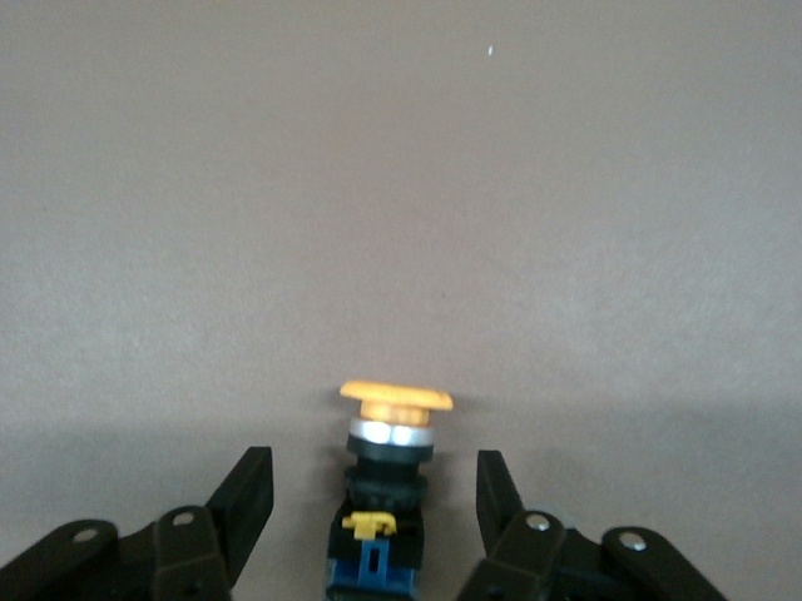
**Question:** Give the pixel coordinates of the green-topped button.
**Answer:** I'd need a view that shows the green-topped button, and this one doesn't.

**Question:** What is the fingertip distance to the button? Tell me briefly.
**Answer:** Looks like 0.5 inches.

